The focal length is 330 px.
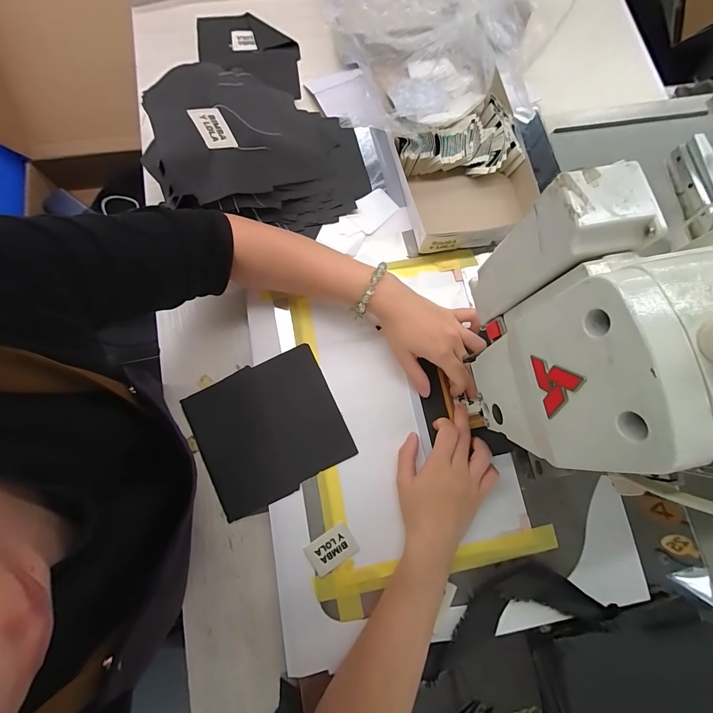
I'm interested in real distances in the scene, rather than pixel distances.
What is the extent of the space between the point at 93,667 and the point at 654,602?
1.651ft

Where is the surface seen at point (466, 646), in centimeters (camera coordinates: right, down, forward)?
(11.3, 29.6, 33.7)

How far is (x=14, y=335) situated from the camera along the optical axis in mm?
192

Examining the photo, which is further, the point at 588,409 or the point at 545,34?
the point at 545,34

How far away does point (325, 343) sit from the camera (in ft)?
1.303

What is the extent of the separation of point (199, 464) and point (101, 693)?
0.208 meters

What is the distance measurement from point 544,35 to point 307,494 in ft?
1.970

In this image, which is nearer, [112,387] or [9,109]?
[112,387]

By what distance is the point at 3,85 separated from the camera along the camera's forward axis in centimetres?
58.9

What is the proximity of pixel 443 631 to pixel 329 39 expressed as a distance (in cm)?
79.7

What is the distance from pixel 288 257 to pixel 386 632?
372mm

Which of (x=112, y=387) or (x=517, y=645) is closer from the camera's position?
(x=112, y=387)

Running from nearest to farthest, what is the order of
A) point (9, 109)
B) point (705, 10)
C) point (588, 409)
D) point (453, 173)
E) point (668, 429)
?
1. point (668, 429)
2. point (588, 409)
3. point (453, 173)
4. point (9, 109)
5. point (705, 10)

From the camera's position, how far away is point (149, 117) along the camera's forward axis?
0.364 metres

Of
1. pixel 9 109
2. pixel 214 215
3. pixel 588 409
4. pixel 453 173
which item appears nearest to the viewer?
pixel 588 409

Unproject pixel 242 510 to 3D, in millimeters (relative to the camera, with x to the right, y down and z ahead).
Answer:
(-126, 170, 365)

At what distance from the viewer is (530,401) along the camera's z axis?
219 millimetres

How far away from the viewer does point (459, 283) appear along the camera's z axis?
0.418 m

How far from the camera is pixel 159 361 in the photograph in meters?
0.405

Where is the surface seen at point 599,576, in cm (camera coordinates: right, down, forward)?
(25.7, 23.4, 35.1)

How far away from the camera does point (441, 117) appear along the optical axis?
45.1cm

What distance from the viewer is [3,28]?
568 millimetres

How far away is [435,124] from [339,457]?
17.71 inches
